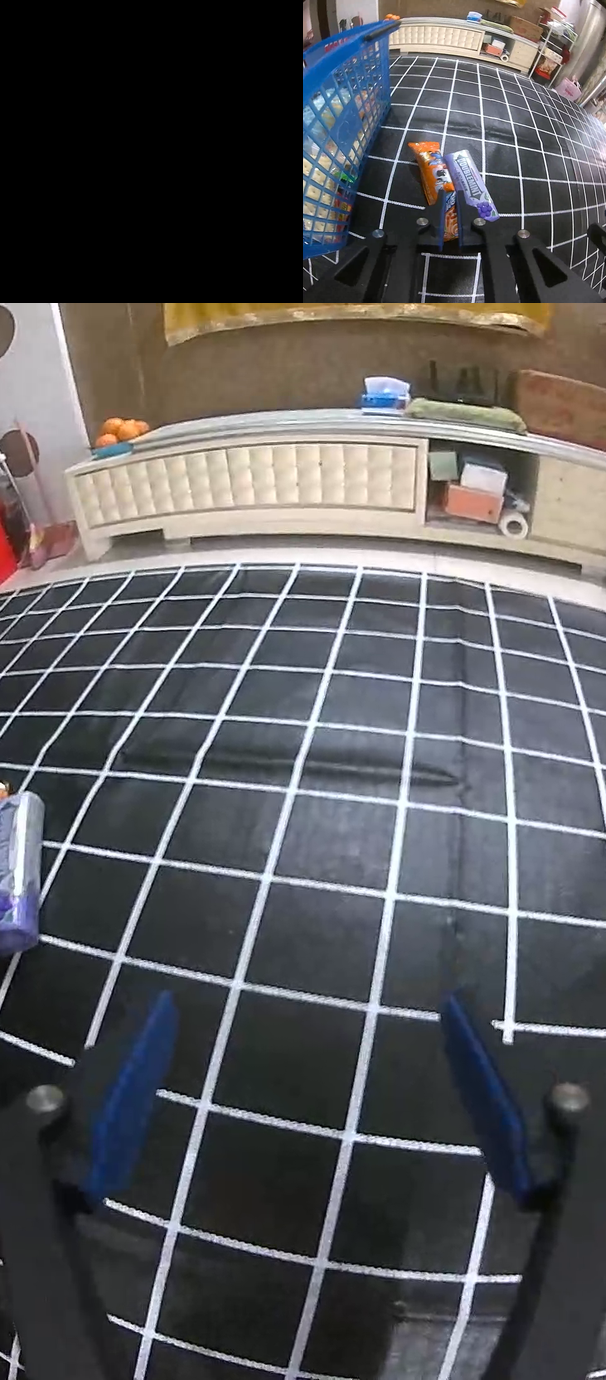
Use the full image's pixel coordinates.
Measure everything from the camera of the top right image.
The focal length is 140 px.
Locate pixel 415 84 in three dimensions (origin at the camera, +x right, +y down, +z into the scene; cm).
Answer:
(-6.8, -12.0, 23.0)

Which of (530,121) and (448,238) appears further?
(530,121)

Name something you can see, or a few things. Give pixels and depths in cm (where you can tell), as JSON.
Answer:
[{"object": "purple Doublemint gum pack", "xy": [468, 184], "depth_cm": 13.4}, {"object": "blue mesh basket", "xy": [308, 121]}, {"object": "orange snack pack", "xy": [429, 170], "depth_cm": 13.3}]

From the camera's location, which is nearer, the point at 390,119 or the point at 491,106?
the point at 390,119

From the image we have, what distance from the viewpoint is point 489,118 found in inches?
8.22

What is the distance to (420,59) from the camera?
0.287 meters

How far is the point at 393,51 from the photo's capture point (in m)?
1.132

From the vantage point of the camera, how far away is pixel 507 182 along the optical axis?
0.524 ft

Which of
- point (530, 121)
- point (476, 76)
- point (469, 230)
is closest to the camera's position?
point (469, 230)

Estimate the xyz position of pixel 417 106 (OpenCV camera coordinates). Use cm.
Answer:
(-5.4, -6.7, 20.1)

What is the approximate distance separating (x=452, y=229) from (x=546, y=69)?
1702mm

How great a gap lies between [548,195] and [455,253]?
0.141m

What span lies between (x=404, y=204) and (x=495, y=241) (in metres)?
0.101

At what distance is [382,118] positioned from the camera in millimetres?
176

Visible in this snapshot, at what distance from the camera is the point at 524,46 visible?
0.999 meters

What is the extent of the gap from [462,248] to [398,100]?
8.42 inches

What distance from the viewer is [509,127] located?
8.11 inches

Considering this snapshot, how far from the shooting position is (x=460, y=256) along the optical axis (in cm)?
11.1
